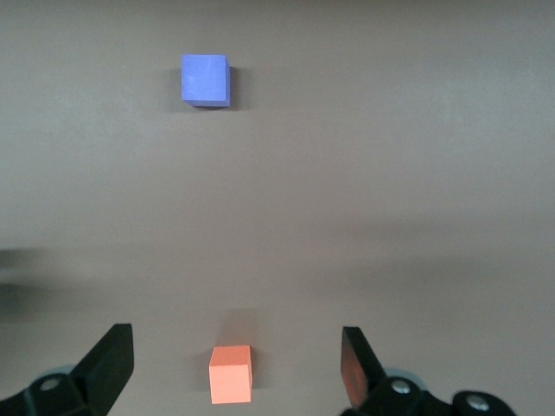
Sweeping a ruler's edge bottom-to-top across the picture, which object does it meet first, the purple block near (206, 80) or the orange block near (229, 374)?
The orange block
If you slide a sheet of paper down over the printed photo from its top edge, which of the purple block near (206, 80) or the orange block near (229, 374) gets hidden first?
The purple block
